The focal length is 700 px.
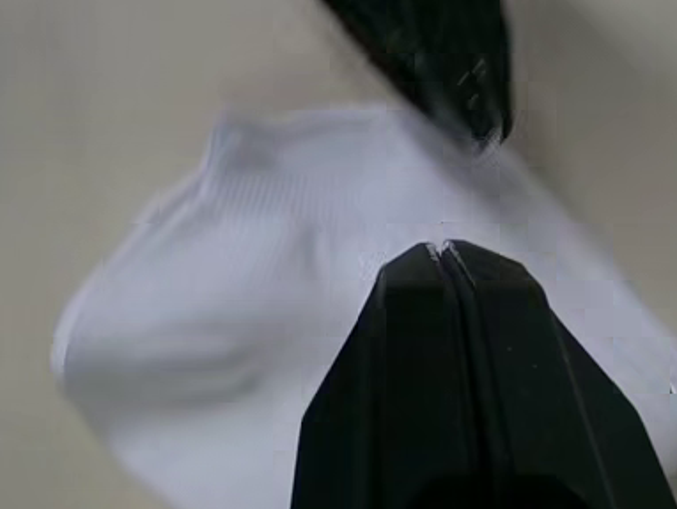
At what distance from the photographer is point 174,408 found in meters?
0.141

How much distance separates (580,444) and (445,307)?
0.020 m

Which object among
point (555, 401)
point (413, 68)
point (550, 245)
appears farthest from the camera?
point (550, 245)

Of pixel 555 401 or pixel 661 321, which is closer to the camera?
pixel 555 401

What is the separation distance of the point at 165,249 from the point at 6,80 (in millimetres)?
110

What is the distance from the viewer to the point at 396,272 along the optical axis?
83mm

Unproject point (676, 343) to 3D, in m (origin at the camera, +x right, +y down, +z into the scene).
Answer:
(0.067, 0.018, 0.136)

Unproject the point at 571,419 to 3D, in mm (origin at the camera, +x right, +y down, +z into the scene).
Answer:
(21, 15, 63)

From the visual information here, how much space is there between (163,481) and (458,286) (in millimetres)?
85

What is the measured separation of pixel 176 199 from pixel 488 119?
82 mm

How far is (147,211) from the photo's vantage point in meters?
0.171

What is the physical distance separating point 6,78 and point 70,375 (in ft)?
0.407

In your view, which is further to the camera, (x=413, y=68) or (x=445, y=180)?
(x=445, y=180)

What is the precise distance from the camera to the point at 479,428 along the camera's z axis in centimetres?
6.2

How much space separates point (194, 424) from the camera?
0.457 ft

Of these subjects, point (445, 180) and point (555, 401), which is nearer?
point (555, 401)

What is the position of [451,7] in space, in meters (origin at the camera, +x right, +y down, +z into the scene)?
(0.018, -0.039, 0.107)

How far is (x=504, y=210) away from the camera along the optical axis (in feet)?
0.498

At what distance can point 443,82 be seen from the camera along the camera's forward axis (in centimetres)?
11.0

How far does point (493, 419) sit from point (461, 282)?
0.020 m

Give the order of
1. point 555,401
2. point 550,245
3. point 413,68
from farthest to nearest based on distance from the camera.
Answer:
point 550,245, point 413,68, point 555,401

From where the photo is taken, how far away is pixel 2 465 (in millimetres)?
149

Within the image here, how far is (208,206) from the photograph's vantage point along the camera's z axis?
161 mm
